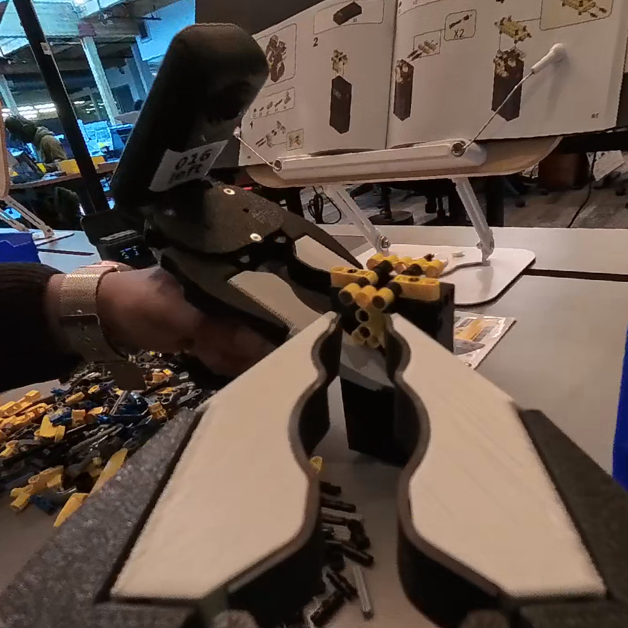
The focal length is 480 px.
Prompt: the depth at the stand @ (x=407, y=160) (millimetres)?
Response: Around 413 mm

Prompt: Give the depth of the spot at (x=137, y=481) relative to the camera. I need it in millimetres.
Response: Around 82 mm

Prompt: For this image, determine the depth of the spot at (x=545, y=107). I need it in millimetres.
Response: Around 354 mm

Prompt: How far is the spot at (x=17, y=525) from where the picture was taken (millimetres)?
Response: Around 292 mm

